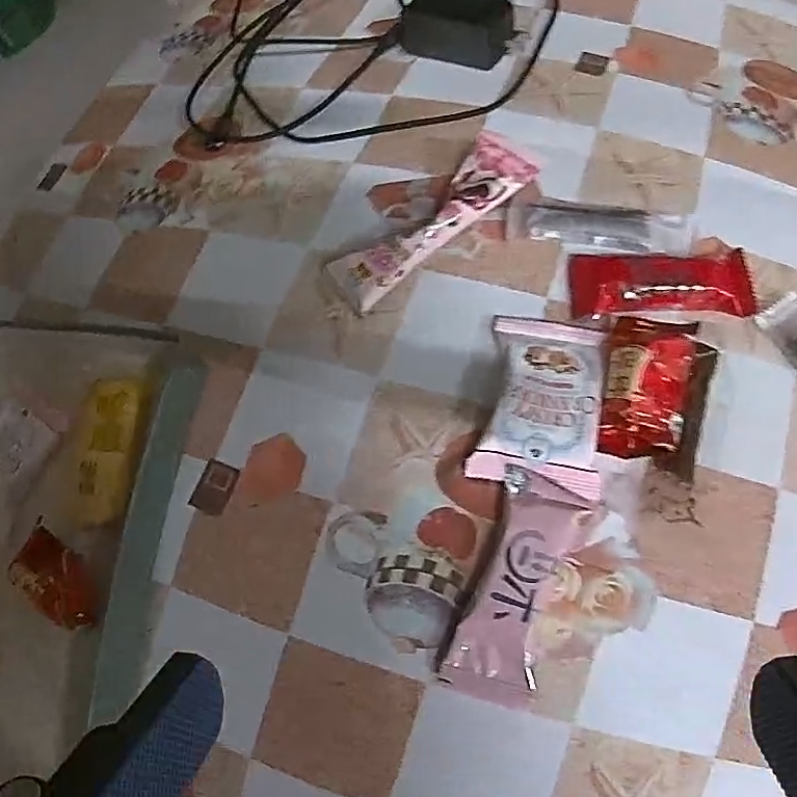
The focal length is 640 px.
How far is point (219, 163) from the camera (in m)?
0.307
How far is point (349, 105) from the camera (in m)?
0.312
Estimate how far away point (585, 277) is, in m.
0.268
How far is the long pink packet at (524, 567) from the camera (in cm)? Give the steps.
Real size ≈ 8.7 cm
Opposite edges: (479, 696), (555, 482)
Apparent size = √((555 - 479)² + (696 - 482)²) = 227 px
Distance = focal length × real size / apparent size = 640 × 8.7 / 227 = 24.5 cm
